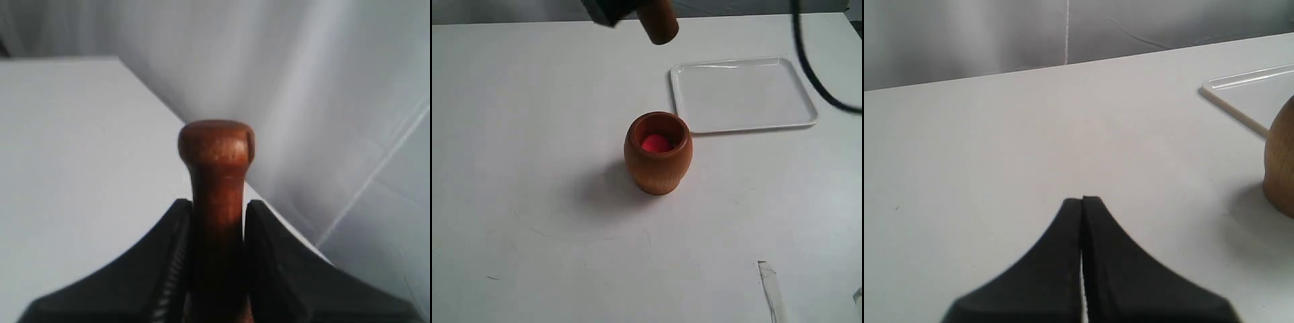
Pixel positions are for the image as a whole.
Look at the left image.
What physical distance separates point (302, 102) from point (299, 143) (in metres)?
0.087

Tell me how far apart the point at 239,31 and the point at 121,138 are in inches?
13.49

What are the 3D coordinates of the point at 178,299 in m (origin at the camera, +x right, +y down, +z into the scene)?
(-0.010, 0.041, 0.091)

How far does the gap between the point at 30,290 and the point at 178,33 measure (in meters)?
0.629

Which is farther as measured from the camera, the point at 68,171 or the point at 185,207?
the point at 68,171

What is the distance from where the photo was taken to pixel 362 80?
579 mm

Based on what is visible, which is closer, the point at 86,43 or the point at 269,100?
the point at 269,100

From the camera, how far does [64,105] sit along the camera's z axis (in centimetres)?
75.3

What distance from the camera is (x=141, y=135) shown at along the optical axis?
0.750 meters

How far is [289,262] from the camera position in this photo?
0.248 feet

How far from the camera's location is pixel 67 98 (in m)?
0.776

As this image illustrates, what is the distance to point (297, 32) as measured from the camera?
0.624 meters

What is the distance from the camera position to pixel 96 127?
72.7cm

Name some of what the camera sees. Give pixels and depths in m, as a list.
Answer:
- pestle [216, 152]: 0.102 m

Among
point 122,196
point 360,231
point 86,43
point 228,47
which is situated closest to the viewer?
point 122,196

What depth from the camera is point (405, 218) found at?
599 millimetres

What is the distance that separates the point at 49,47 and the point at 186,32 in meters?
0.789

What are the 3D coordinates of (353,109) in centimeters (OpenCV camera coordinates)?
(25.3, -6.9, 60.5)
